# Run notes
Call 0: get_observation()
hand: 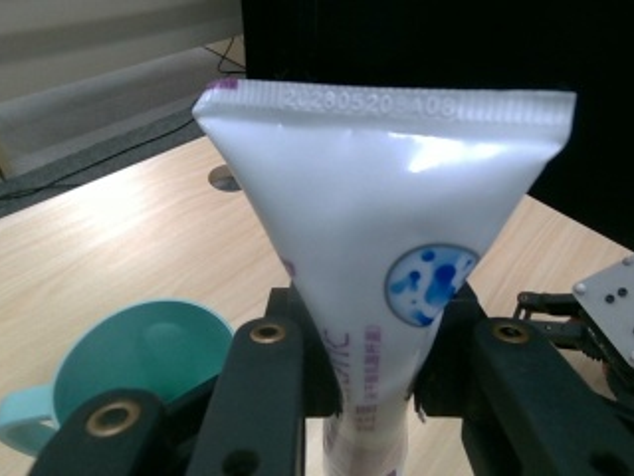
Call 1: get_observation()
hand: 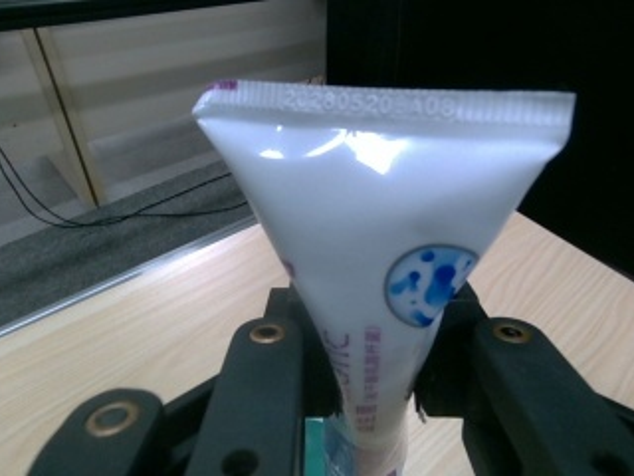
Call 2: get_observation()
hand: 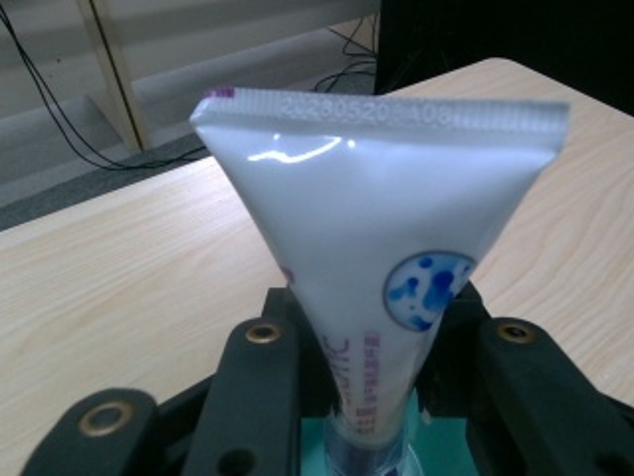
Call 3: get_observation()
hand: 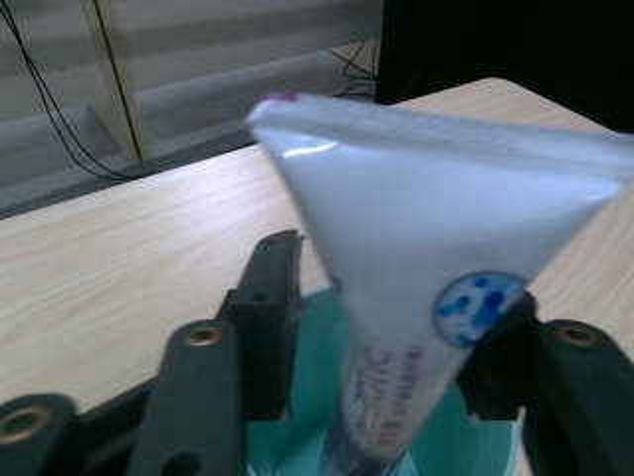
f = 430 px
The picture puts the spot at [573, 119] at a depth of 49 cm.
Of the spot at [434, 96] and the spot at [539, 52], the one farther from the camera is the spot at [539, 52].
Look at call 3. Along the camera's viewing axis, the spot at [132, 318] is 27 cm out.
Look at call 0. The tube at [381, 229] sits 6 cm from the camera.
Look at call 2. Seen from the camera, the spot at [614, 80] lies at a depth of 98 cm.
